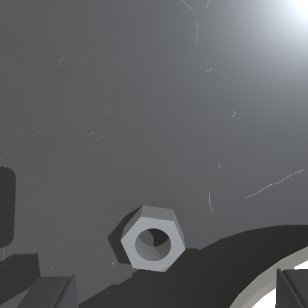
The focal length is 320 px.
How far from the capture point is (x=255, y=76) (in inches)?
5.41

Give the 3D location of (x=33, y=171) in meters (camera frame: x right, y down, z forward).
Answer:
(-0.057, 0.008, 0.150)

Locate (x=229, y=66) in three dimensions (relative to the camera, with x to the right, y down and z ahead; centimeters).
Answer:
(3.3, -3.8, 13.7)

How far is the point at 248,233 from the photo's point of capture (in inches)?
6.08

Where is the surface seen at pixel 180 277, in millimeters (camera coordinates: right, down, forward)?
(14, 63, 161)

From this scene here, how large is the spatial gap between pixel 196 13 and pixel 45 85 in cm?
7.3

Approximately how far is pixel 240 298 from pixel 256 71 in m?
0.095

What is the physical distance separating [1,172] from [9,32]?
0.206 feet

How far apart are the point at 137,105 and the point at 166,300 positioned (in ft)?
0.334

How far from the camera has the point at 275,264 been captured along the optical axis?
0.125m

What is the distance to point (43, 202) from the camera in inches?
6.05

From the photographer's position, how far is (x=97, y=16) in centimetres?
13.4

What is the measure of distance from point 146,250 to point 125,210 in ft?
0.070

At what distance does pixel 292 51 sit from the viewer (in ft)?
0.441

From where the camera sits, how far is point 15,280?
164 mm

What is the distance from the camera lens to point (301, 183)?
5.82 inches

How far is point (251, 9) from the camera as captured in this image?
131 millimetres
